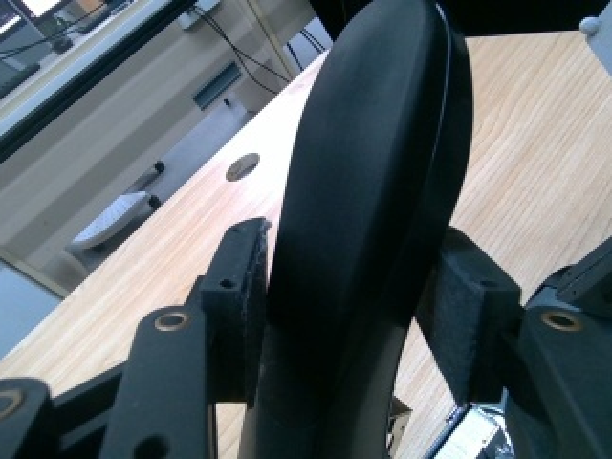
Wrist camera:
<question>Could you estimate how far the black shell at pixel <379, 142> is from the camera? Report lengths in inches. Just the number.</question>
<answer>3.1</answer>
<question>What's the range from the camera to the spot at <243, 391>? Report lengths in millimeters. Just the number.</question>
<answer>79</answer>
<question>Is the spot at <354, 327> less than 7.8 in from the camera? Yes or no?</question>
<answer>Yes</answer>
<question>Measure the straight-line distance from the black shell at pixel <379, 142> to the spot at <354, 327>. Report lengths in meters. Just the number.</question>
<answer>0.036</answer>
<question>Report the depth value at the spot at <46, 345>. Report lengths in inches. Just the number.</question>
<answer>18.2</answer>
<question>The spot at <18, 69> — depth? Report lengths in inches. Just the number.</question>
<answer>60.6</answer>
